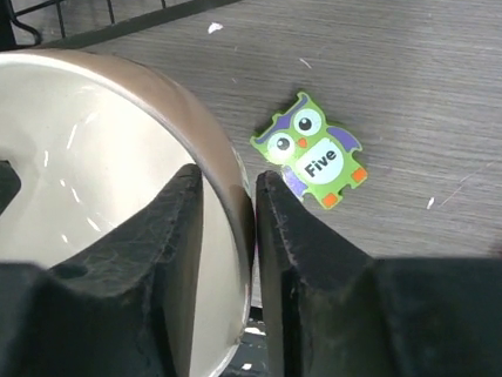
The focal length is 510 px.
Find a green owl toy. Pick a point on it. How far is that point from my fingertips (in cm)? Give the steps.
Where the fingertips would meet: pixel (227, 182), depth ~ 14.9 cm
Green owl toy: pixel (300, 143), depth ~ 32.4 cm
Ahead = object depth - fingertip depth = 32.4 - 14.9 = 17.5 cm
Right of the fingertips ~ 4.3 cm
Down from the fingertips ~ -0.3 cm
Distance = sqrt(ahead**2 + right**2 + down**2) = sqrt(17.5**2 + 4.3**2 + (-0.3)**2) = 18.0 cm
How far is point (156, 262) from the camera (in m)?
0.079
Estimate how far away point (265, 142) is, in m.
0.327
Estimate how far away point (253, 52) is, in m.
0.339
